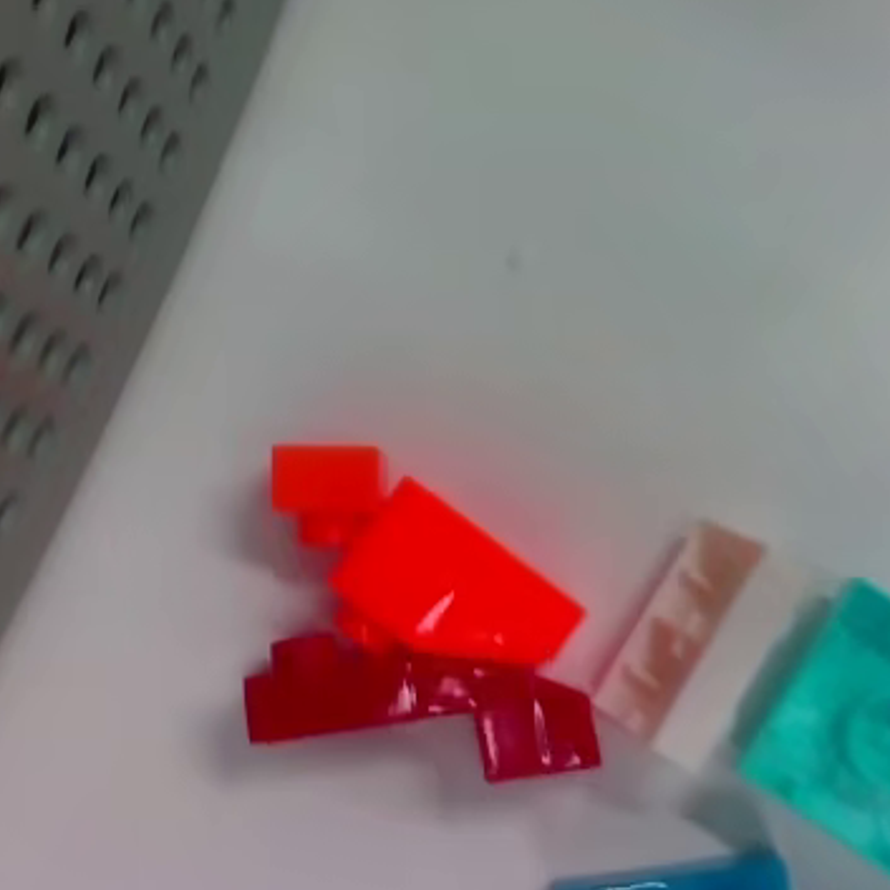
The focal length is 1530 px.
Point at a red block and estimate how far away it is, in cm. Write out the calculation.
Position in the image: (419, 573)
Endpoints: (363, 531), (539, 663)
Span in the image = √((539 − 363)² + (663 − 531)²) = 220 px
Physical span ≈ 3.0 cm
Distance from the camera = focal length × physical span ÷ span in the image = 1530 × 3.0 ÷ 220 = 20.9 cm
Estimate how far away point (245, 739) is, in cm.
22.4
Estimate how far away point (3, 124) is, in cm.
15.3
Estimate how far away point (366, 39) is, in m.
0.244
